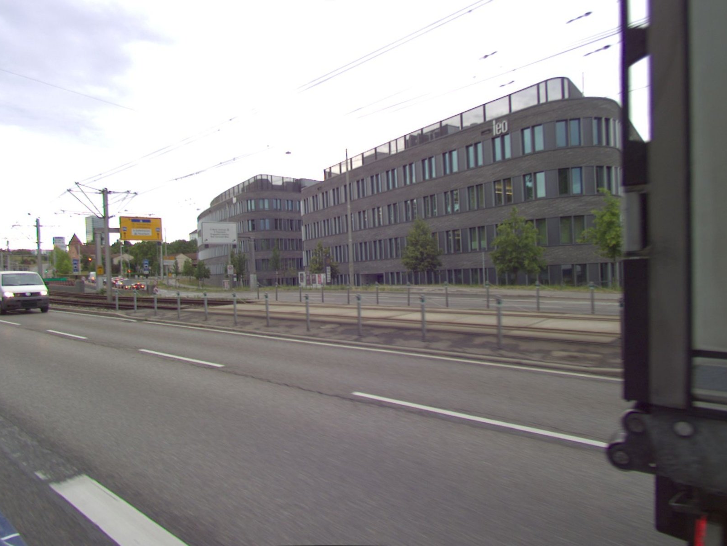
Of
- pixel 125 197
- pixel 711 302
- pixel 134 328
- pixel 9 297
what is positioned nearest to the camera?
pixel 134 328

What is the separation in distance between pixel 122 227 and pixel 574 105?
171ft

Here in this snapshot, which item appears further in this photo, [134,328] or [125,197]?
[125,197]

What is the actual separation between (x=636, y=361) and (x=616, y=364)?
14.4 inches

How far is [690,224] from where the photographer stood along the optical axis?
34.9m

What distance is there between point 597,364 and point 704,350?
2325 mm

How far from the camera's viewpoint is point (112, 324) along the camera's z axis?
15896mm

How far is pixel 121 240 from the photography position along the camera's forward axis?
45968mm

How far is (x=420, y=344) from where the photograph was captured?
9678 millimetres

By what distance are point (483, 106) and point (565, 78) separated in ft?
0.60

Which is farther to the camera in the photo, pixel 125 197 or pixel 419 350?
pixel 125 197

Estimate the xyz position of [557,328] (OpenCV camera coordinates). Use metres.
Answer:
(4.55, 1.28, 11.03)

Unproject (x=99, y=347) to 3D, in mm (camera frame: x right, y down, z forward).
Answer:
(-6178, 1710, 10221)

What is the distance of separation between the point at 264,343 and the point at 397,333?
10.5 feet

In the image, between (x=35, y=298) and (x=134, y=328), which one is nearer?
(x=134, y=328)

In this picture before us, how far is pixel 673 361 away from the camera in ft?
23.7

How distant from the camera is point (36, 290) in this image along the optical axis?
21.2 meters

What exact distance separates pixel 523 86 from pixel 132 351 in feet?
34.5

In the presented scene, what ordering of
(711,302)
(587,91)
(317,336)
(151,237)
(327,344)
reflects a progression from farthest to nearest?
(151,237) > (711,302) > (317,336) > (327,344) > (587,91)

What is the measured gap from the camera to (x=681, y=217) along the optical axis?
34637 mm

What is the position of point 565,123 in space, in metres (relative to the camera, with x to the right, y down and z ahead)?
(0.50, -0.36, 1.17)

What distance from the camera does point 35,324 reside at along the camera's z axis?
53.2 ft

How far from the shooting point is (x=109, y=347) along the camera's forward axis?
10.3 meters
